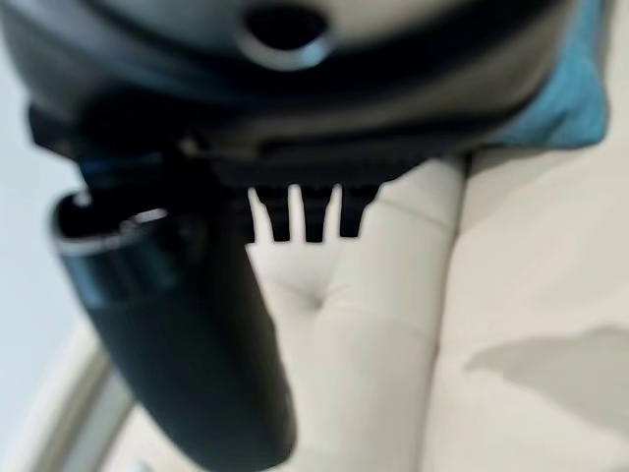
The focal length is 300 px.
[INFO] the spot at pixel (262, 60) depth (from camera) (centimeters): 4
